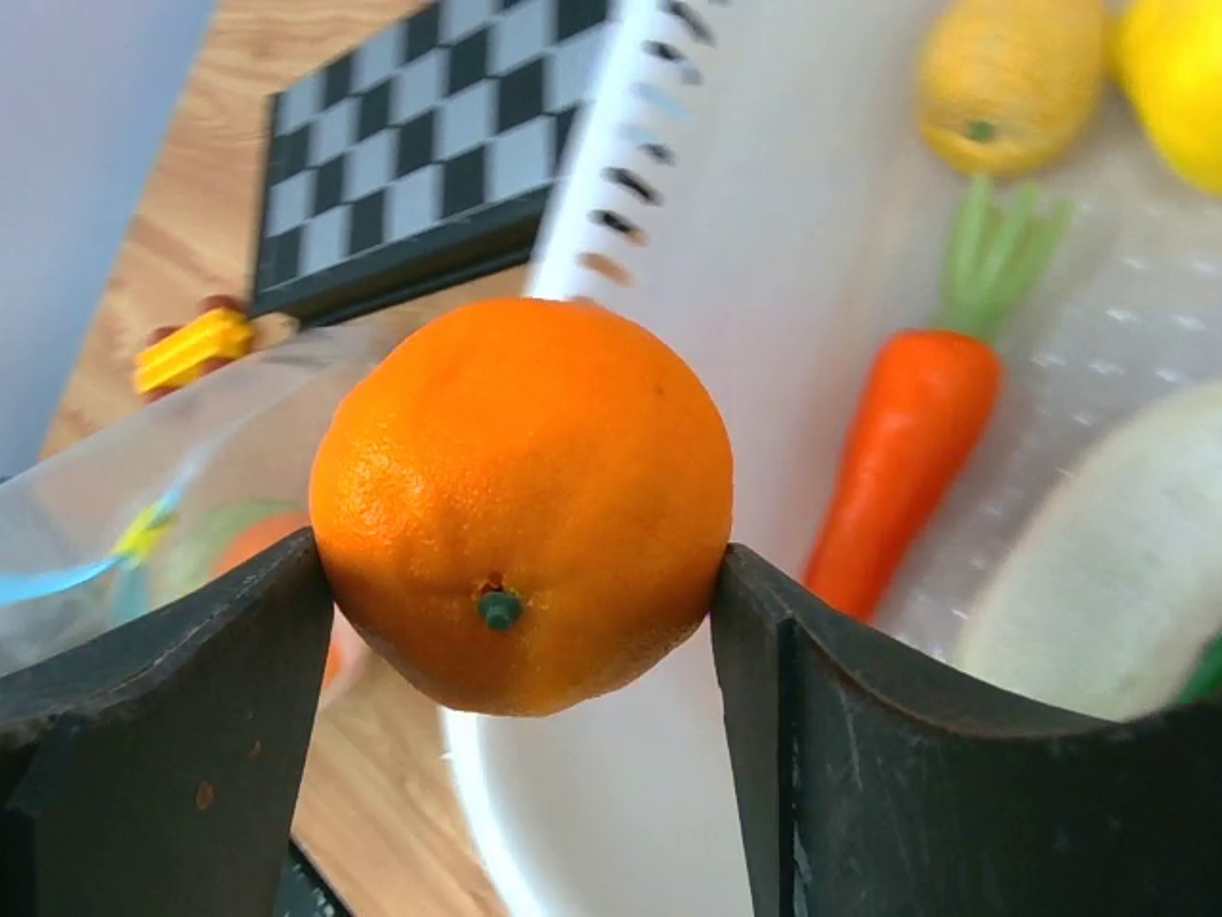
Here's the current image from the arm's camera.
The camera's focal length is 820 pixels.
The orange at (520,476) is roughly 6.7 cm across.
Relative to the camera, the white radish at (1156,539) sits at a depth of 20.3 cm.
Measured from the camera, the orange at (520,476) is 11.6 cm away.
